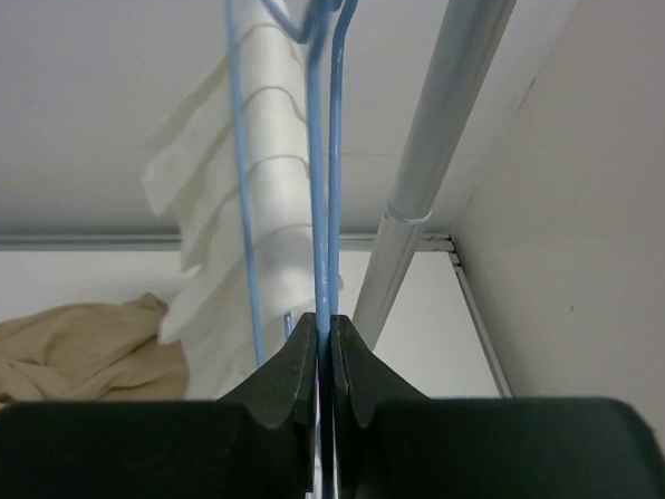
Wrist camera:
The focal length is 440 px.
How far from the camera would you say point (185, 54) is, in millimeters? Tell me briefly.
Roughly 514 millimetres.
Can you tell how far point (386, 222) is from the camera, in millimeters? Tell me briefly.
Depth: 208 millimetres.
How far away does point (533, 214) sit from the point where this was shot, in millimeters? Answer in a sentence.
That's 612 millimetres.
